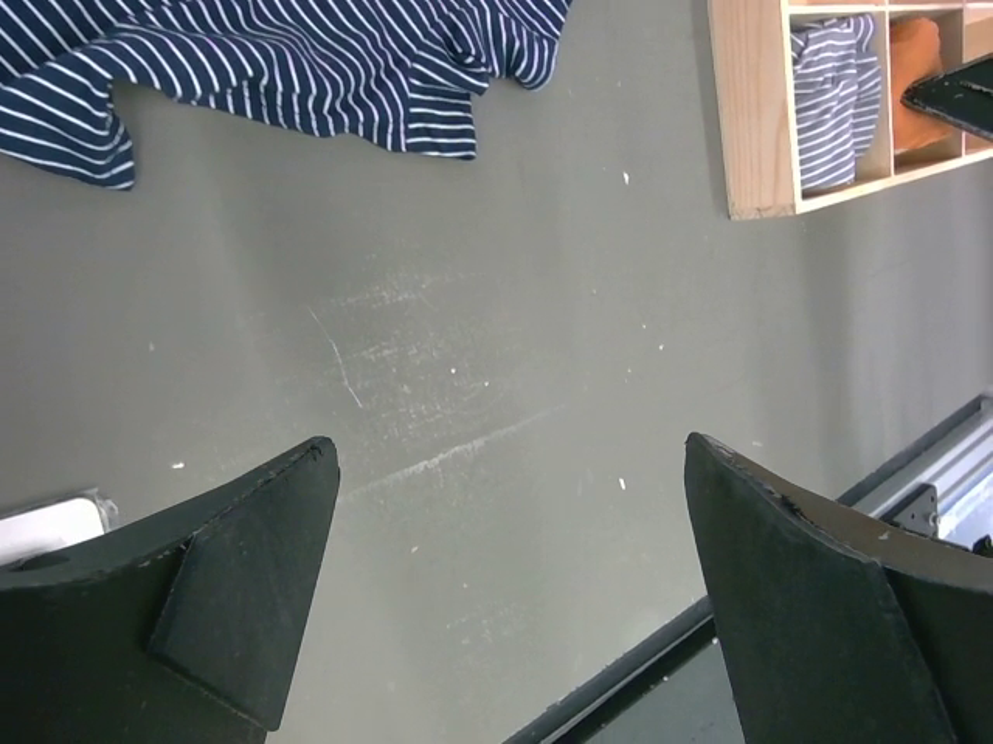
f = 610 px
- Estimate the distance from the fingertips to the wooden box at 757,109. Roughly is fine. Reply in plain English.
- 321 mm, roughly.
